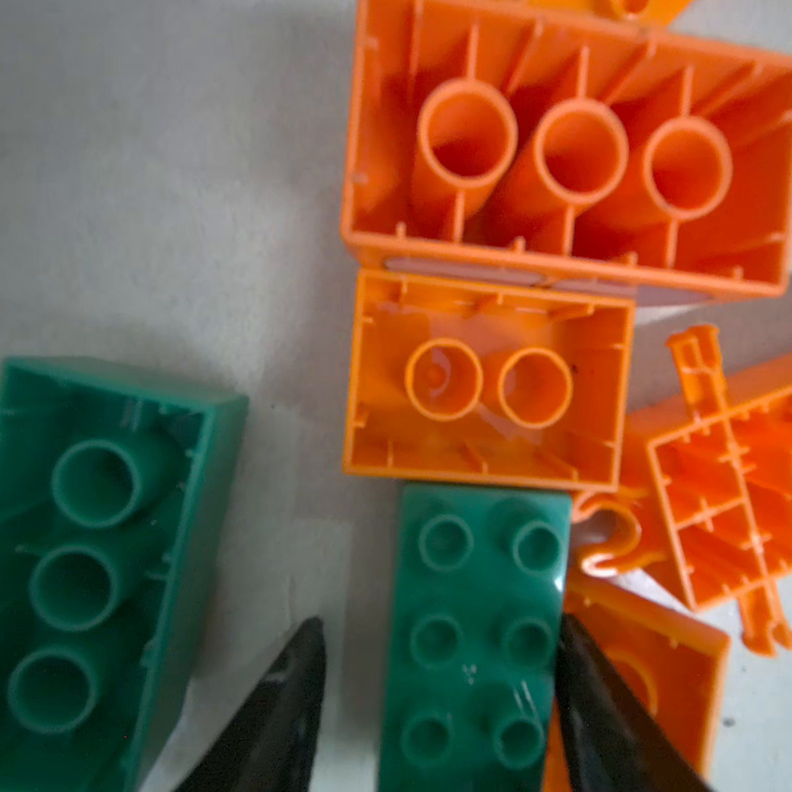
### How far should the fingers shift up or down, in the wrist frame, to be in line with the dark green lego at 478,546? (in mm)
Up 26 millimetres

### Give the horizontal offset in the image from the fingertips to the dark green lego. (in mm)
Right 8 millimetres

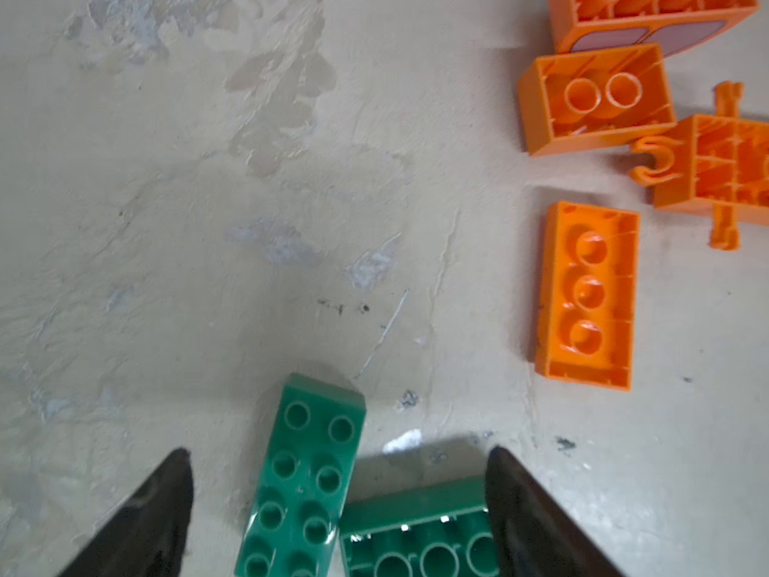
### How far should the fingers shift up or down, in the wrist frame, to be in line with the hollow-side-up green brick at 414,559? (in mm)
Down 70 millimetres

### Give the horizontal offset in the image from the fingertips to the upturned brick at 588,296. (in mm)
Right 100 millimetres

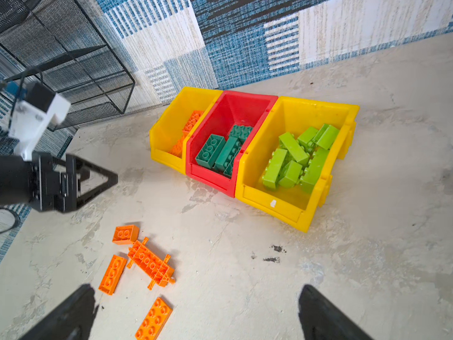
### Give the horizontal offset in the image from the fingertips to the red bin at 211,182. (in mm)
Right 32 millimetres

